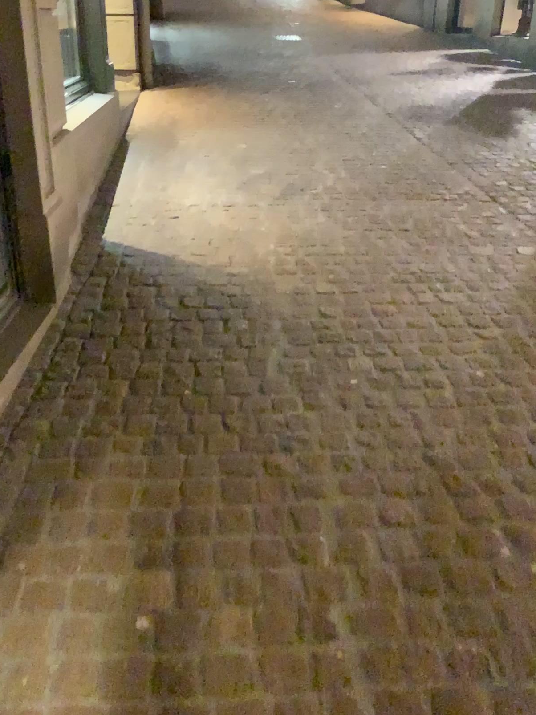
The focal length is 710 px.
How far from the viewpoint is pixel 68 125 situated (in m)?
3.43

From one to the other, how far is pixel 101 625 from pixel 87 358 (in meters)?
1.15

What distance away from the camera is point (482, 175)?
4683 millimetres

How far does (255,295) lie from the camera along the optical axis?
298 centimetres

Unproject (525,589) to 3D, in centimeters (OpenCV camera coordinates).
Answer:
(59, 53, 166)

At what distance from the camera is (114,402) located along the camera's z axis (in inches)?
88.8

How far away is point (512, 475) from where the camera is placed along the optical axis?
203 cm

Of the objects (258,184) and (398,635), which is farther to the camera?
(258,184)

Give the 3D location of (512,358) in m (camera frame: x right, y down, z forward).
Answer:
(0.89, 0.00, 2.61)

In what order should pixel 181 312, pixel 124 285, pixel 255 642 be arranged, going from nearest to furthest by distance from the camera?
1. pixel 255 642
2. pixel 181 312
3. pixel 124 285

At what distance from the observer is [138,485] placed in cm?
191

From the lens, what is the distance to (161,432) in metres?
2.13

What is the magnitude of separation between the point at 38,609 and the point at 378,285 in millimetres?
2048

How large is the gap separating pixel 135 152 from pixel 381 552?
12.6ft

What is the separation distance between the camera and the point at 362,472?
2.00 metres

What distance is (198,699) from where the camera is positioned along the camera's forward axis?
4.53 ft

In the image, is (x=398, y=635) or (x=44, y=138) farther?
(x=44, y=138)

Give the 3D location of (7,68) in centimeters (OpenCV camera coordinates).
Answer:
(-91, -101, 242)

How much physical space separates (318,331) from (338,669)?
57.2 inches

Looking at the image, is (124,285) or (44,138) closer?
(44,138)

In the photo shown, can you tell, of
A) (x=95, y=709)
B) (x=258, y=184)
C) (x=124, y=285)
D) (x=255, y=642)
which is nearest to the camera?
(x=95, y=709)

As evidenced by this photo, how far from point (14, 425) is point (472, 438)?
4.54ft

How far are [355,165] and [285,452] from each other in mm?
3182
